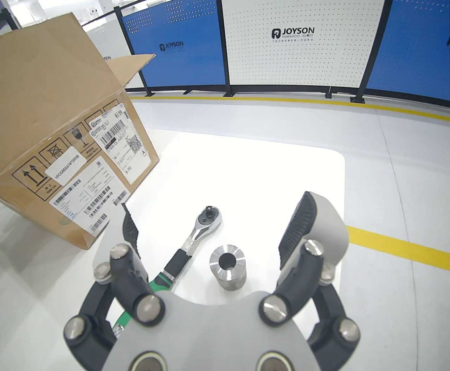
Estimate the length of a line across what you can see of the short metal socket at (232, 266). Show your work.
Real size ~ 3.7 cm
Edge pixels: (210, 268), (246, 266)
Apparent size = sqrt((246 - 210)**2 + (268 - 266)**2) = 36 px
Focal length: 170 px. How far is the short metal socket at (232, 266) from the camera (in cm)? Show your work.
Depth = focal length * real size / apparent size = 170 * 3.7 / 36 = 17.5 cm
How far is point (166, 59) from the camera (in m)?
2.275
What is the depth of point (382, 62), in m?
1.452
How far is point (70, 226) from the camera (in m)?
0.267
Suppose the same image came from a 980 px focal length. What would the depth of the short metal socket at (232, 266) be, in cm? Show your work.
Depth = focal length * real size / apparent size = 980 * 3.7 / 36 = 100.7 cm
